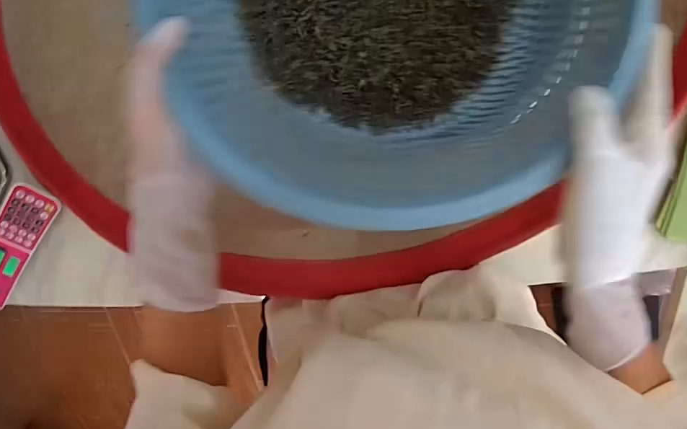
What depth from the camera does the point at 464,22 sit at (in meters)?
0.31

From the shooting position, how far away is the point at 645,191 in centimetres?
20.7

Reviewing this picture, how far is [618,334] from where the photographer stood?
0.782 ft

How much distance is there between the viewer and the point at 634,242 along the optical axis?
21.3 centimetres

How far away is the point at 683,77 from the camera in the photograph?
31.1 cm

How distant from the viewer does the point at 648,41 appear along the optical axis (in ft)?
0.67

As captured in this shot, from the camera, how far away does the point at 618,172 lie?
206 mm

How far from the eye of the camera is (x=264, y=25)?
1.049 feet
